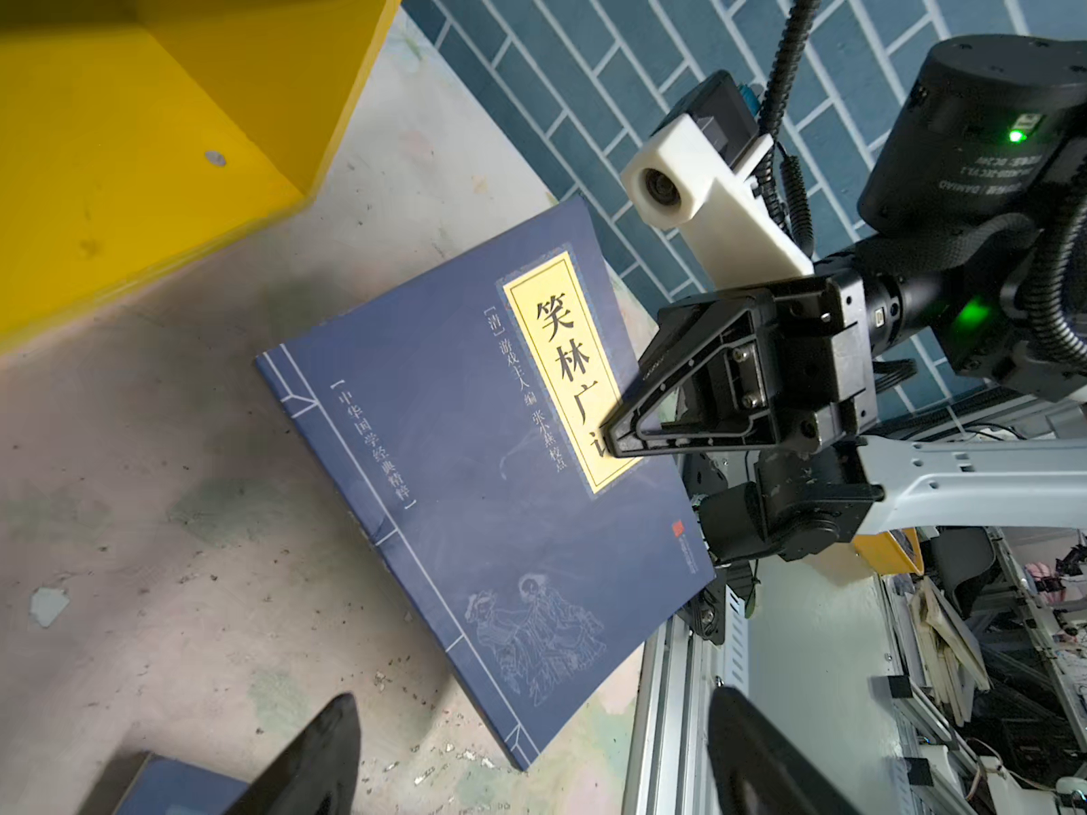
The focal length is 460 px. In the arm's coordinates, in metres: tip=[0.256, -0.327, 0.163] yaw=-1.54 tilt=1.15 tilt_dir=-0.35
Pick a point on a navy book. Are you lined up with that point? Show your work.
Navy book: pixel (448, 394)
Where the gripper would land if lowered straight down: (295, 730)
Offset right in the image ~ -0.004 m
Offset up in the image ~ 0.097 m
Image right, in the arm's axes = (cos(yaw), sin(yaw)) = (cos(-1.54), sin(-1.54)) = (0.031, -1.000)
Image up, in the arm's axes = (-sin(yaw), cos(yaw)) = (1.000, 0.031)
Move = offset right * image right + offset up * image up = -0.004 * (0.031, -1.000) + 0.097 * (1.000, 0.031) = (0.097, 0.007) m
Target = tip + move = (0.256, -0.327) + (0.097, 0.007) = (0.353, -0.320) m
Length of the move = sqrt(0.097**2 + 0.007**2) = 0.097 m
Lined up (within 0.02 m)? 0.097 >= 0.02, so no
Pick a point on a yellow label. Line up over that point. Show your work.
Yellow label: pixel (547, 301)
Where the gripper would land if lowered straight down: (295, 730)
Offset right in the image ~ 0.019 m
Offset up in the image ~ 0.133 m
Image right, in the arm's axes = (cos(yaw), sin(yaw)) = (cos(-1.54), sin(-1.54)) = (0.031, -1.000)
Image up, in the arm's axes = (-sin(yaw), cos(yaw)) = (1.000, 0.031)
Move = offset right * image right + offset up * image up = 0.019 * (0.031, -1.000) + 0.133 * (1.000, 0.031) = (0.134, -0.015) m
Target = tip + move = (0.256, -0.327) + (0.134, -0.015) = (0.390, -0.342) m
Length of the move = sqrt(0.134**2 + (-0.015)**2) = 0.135 m
Lined up before the move (within 0.02 m)? 0.135 >= 0.02, so no
